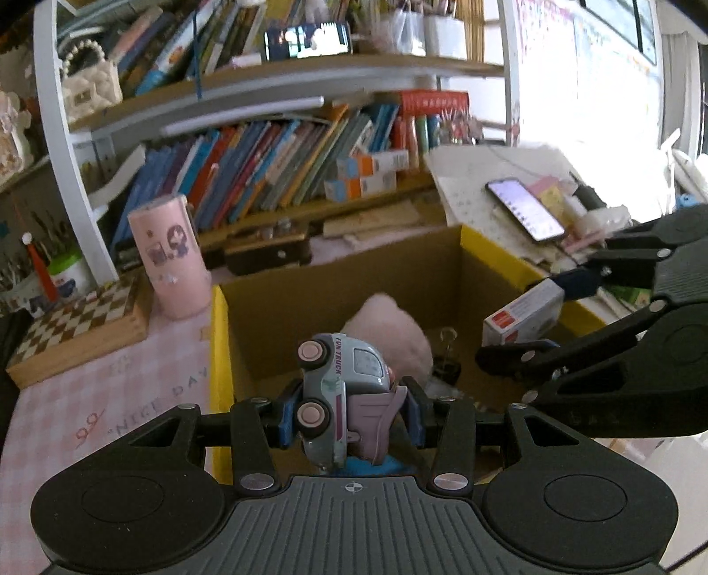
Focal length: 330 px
How far is point column 412, row 133 from where the picture was taken?
(A) 451 millimeters
(B) 672 millimeters
(B)
Determine the additional camera distance of point column 596, row 126 over point column 176, row 192.
(A) 713 millimeters
(B) 1410 millimeters
(A)
Need depth of point column 555, row 204 from the camera.
(A) 51 millimeters
(B) 232 millimeters
(C) 493 millimeters
(D) 109 millimeters
(C)
How far does point column 567, row 309 lie from the point of view of this shot?
(A) 468 millimeters
(B) 304 millimeters
(C) 198 millimeters
(D) 129 millimeters
(C)
Estimate how far from the lens point column 344, row 436 is.
(A) 237 millimeters
(B) 116 millimeters
(C) 486 millimeters
(D) 995 millimeters
(B)
Estimate the camera's range to point column 428, row 223.
(A) 2570 millimeters
(B) 1224 millimeters
(C) 583 millimeters
(D) 5395 millimeters
(C)
Now find how far point column 428, row 223 is from point column 596, row 126.
(A) 1556 millimeters
(B) 6107 millimeters
(C) 12100 millimeters
(D) 3082 millimeters
(A)
What is the direct line distance between point column 176, row 192 and point column 555, row 204?
(A) 1113 millimeters
(B) 684 millimeters
(C) 421 millimeters
(B)
